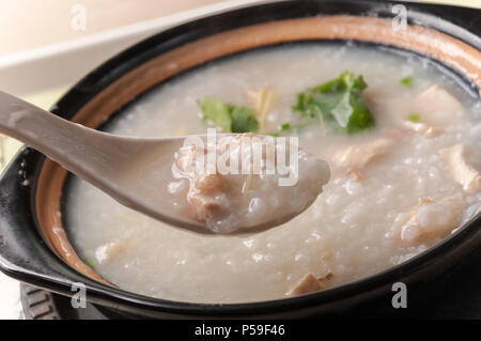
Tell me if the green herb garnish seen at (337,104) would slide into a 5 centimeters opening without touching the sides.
yes
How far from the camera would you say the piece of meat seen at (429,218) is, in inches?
14.4 inches
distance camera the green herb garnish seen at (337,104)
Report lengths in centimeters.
44.3 centimeters
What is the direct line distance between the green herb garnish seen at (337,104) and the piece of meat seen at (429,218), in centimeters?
9.4 centimeters
